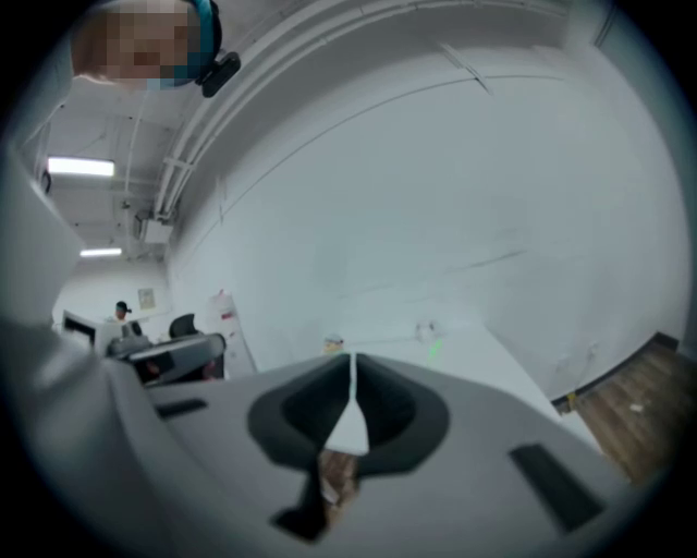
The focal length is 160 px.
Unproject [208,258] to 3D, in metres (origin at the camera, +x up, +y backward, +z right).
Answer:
(0.190, -1.661, -1.779)

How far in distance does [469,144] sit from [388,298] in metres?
0.879

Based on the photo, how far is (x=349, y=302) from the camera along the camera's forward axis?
0.911m

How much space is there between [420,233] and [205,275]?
8.168ft

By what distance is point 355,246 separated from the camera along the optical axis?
0.865m

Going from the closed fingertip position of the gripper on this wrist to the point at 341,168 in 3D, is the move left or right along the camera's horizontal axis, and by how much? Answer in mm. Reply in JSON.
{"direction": "left", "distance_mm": 52}

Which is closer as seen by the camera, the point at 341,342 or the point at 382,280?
the point at 341,342

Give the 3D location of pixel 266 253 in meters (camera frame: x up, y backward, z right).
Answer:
(0.157, -1.160, -0.647)

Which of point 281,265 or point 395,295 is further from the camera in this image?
point 281,265

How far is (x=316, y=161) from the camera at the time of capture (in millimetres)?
912

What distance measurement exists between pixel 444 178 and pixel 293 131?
112.7 cm

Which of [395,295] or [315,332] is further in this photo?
[315,332]

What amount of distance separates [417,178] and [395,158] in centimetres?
16.0

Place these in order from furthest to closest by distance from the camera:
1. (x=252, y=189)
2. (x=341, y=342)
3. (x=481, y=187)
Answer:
(x=252, y=189)
(x=481, y=187)
(x=341, y=342)

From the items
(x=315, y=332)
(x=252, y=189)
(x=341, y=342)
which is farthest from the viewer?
(x=252, y=189)

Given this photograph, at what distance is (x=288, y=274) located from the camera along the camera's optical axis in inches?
42.57

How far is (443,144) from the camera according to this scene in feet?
2.031

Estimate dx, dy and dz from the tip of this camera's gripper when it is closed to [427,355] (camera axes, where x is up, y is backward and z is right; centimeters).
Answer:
(-28.2, -49.3, 31.7)

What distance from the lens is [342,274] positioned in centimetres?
91.2

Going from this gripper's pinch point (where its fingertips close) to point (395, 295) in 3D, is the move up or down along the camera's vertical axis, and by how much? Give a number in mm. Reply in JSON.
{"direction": "down", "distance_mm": 56}

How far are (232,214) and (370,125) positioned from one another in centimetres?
142.1

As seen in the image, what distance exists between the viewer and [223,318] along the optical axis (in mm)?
1316

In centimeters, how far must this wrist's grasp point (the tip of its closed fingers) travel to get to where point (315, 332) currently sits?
101.5

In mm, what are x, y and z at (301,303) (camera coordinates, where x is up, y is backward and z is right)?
(-196, -1058, -336)

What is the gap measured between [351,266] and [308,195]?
20.81 inches

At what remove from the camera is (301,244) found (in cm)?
101.1

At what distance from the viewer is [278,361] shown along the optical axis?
1.246m
